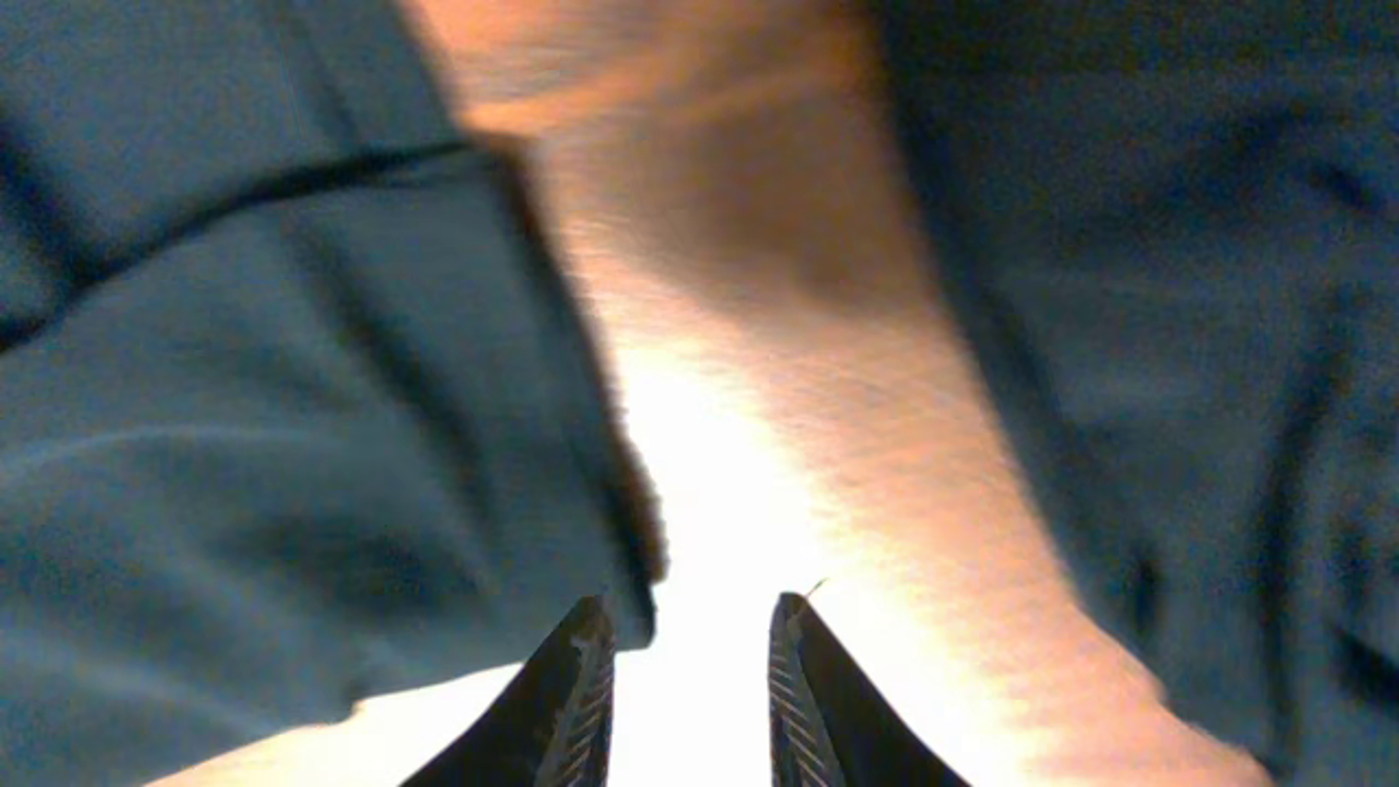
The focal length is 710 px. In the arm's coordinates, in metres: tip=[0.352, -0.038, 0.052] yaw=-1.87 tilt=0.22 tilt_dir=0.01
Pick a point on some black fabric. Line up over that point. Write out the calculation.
Black fabric: pixel (1148, 141)
Going straight down, the gripper lands at: (713, 487)
Error right in the picture ~ 0.068 m
Error up in the picture ~ 0.069 m
Picture right, in the arm's axes = (cos(yaw), sin(yaw)) = (cos(-1.87), sin(-1.87)) = (-0.295, -0.956)
Picture up, in the arm's axes = (-sin(yaw), cos(yaw)) = (0.956, -0.295)
Move = error right * picture right + error up * picture up = 0.068 * (-0.295, -0.956) + 0.069 * (0.956, -0.295) = (0.046, -0.085) m
Target = tip + move = (0.352, -0.038) + (0.046, -0.085) = (0.398, -0.123) m
Length of the move = sqrt(0.046**2 + (-0.085)**2) = 0.097 m
Already lined up (within 0.02 m)? 0.097 >= 0.02, so no
